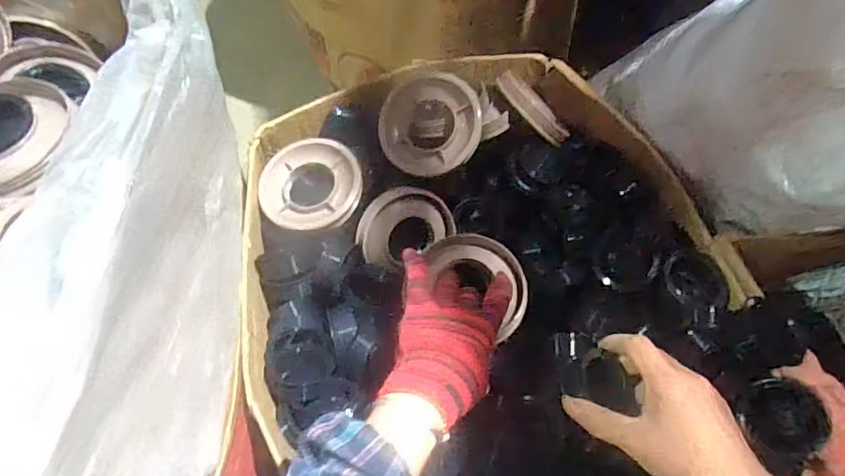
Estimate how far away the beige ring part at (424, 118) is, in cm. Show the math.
Endpoints: (430, 72), (430, 177)
Physical size ≈ 12.8 cm
Size in pixels = 177 − 72 = 105 px
Focal length ≈ 550 px
Distance from the camera = focal length × physical size / size in pixels = 550 × 12.8 / 105 = 67.0 cm
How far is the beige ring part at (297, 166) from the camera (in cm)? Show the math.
Endpoints: (258, 184), (362, 184)
Physical size ≈ 12.9 cm
Size in pixels = 362 − 258 = 104 px
Distance from the camera = focal length × physical size / size in pixels = 550 × 12.9 / 104 = 68.2 cm
